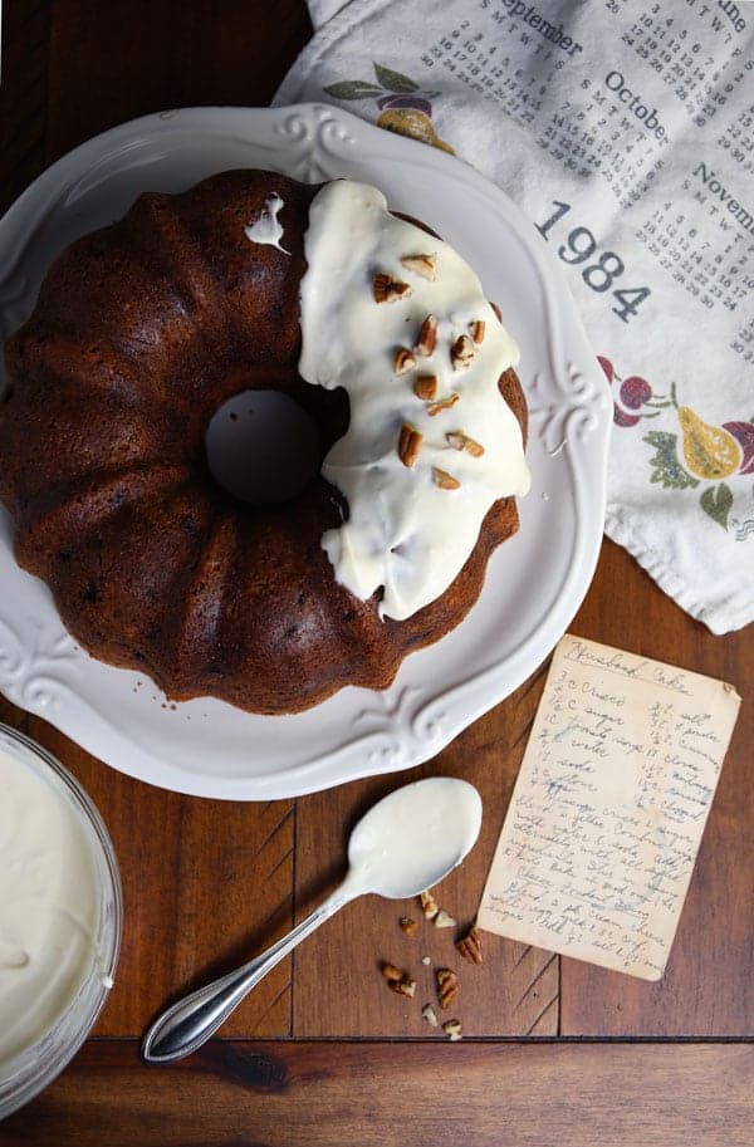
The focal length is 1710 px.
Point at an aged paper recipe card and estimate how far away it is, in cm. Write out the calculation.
Position in the image: (608, 808)
Endpoints: (568, 954), (649, 660)
Span in the image = √((649 - 568)² + (954 - 660)²) = 305 px
True span ≈ 12.7 cm
Depth = focal length × true span / span in the image = 1710 × 12.7 / 305 = 71.2 cm
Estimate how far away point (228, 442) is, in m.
0.674
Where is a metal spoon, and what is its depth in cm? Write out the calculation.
Position in the image: (376, 867)
Endpoints: (145, 1058), (474, 789)
Span in the image = √((474 - 145)² + (1058 - 789)²) = 425 px
True span ≈ 17.3 cm
Depth = focal length × true span / span in the image = 1710 × 17.3 / 425 = 69.6 cm
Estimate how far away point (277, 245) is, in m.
0.619
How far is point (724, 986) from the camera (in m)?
0.717
